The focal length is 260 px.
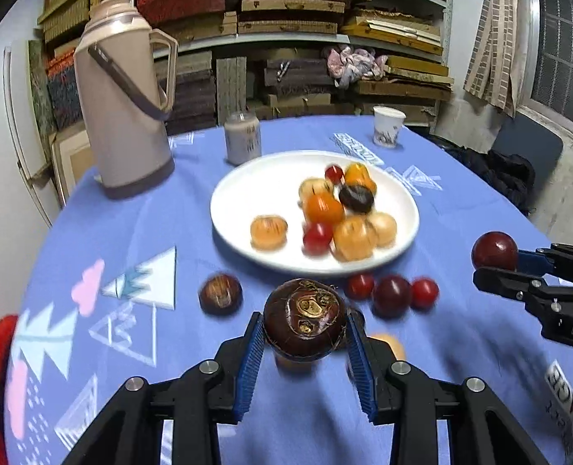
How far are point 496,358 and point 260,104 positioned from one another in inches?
62.01

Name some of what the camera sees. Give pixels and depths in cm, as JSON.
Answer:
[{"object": "white plate", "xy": [238, 203], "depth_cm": 33.6}, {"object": "blue cloth", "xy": [129, 229], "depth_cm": 33.1}]

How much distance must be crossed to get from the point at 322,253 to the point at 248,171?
181 mm

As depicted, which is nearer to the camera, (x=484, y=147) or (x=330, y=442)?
(x=330, y=442)

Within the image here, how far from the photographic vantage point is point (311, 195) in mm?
310

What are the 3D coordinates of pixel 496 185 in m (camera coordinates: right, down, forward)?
(0.941, -0.241, 0.865)

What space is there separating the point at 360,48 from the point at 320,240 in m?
1.483

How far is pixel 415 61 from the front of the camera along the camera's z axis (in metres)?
1.175

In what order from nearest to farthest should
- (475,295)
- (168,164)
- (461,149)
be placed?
(475,295) < (168,164) < (461,149)

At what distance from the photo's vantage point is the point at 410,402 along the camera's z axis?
0.170 feet

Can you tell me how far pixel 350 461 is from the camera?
122mm

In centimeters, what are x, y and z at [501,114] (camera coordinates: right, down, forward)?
(125.8, -75.7, 100.9)

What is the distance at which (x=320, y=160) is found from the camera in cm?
40.5

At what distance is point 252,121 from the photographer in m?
0.419

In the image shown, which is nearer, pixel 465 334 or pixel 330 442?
pixel 330 442

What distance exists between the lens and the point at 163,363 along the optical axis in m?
0.186

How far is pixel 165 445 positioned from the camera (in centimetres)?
12.8

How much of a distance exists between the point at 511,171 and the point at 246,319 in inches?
48.53
